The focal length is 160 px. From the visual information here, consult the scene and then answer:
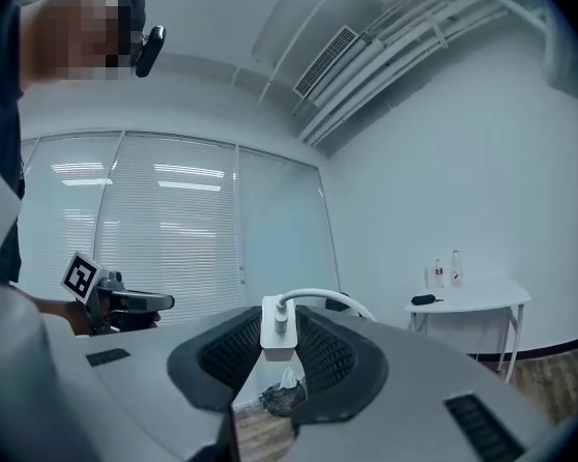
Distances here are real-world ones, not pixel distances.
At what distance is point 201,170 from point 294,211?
100.3cm

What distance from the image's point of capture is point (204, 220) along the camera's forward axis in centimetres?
114.6

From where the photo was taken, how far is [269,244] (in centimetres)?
141.4

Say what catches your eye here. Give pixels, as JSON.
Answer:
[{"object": "white charger", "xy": [279, 335]}]

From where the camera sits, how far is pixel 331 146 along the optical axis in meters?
2.214

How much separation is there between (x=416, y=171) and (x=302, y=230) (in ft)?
4.339

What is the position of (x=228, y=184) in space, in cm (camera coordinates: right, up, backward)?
(-54.7, 41.9, -132.6)

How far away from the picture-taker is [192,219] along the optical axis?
3.585ft

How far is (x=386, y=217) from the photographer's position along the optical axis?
1.551 metres

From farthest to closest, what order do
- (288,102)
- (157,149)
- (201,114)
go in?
(288,102), (201,114), (157,149)

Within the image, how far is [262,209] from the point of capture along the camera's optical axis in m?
1.461

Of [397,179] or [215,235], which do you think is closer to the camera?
[215,235]

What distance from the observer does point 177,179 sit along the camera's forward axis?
42.70 inches

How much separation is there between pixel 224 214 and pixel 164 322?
3.094 ft

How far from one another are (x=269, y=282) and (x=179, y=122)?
1.797 metres

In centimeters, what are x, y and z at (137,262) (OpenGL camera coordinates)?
(-104.7, -22.5, -80.6)

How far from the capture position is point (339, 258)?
6.066 ft

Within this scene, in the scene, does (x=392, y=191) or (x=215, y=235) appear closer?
(x=215, y=235)
